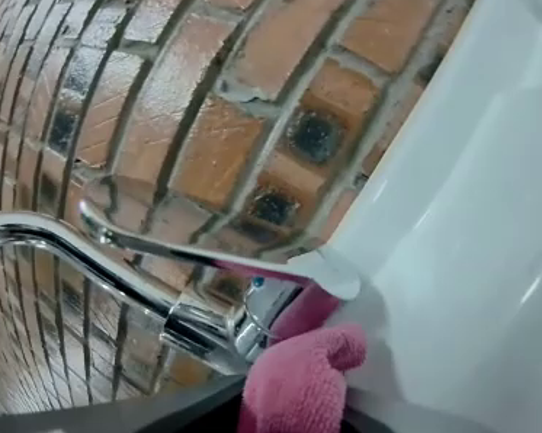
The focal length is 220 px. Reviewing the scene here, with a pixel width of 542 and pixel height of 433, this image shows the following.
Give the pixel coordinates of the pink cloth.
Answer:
(291,430)

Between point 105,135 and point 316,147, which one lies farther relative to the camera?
point 105,135

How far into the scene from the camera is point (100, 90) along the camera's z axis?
0.573ft

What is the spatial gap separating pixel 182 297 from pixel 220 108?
137mm

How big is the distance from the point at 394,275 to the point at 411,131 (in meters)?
0.095

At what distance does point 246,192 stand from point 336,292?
11.4 cm

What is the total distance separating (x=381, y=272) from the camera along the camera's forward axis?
12.9 centimetres

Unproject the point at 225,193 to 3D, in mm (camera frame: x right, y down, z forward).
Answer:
(-35, -18, 172)

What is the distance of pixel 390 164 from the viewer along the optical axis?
14.0 centimetres

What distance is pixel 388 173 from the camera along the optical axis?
13.8 cm

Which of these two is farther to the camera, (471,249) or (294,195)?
(294,195)

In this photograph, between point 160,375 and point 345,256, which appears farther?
point 160,375

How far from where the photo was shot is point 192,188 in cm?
17.5

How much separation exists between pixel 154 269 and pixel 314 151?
0.568 feet

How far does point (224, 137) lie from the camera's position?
0.166 metres

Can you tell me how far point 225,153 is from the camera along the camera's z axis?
0.550 ft

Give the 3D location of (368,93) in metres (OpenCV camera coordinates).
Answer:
(0.068, -0.090, 0.147)

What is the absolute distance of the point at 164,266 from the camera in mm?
189
